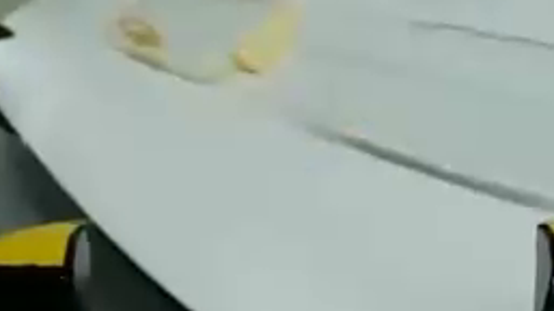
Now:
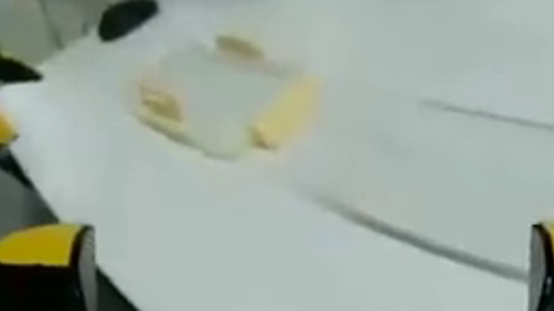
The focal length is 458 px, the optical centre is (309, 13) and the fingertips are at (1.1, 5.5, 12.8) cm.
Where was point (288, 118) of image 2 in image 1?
[272, 42]
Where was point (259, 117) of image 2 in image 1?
[243, 43]
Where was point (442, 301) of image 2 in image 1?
[439, 226]
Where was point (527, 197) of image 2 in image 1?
[521, 119]
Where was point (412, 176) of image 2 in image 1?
[403, 96]
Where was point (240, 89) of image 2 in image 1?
[222, 17]
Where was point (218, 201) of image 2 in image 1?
[202, 130]
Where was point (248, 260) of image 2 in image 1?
[235, 189]
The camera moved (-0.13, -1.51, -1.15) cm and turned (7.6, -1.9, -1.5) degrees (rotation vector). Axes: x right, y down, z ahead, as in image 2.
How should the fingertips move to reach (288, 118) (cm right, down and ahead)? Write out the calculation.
Same point in image 1: (272, 42)
Lens distortion: too large to triangulate
Depth ~ 34.1 cm
Right of the camera = (x - centre x) * depth / focal length = (288 - 309) * 34.1 / 458 = -1.6 cm
Down from the camera = (y - centre y) * depth / focal length = (118 - 13) * 34.1 / 458 = 7.8 cm
Offset = (right, down, depth) - fingertips = (-1.6, 7.8, 34.1) - (1.1, 5.5, 12.8) = (-2.7, 2.3, 21.3) cm
Would closing now pinch that exact spot? no
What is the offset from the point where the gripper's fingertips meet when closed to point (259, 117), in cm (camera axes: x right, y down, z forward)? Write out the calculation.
Same point in image 1: (243, 43)
Lens distortion: too large to triangulate
Depth ~ 34.5 cm
Right of the camera ~ -3.8 cm
Down from the camera ~ 8.0 cm
Offset = (right, down, depth) - fingertips = (-3.8, 8.0, 34.5) - (1.1, 5.5, 12.8) = (-4.9, 2.5, 21.7) cm
Would closing now pinch that exact spot? no
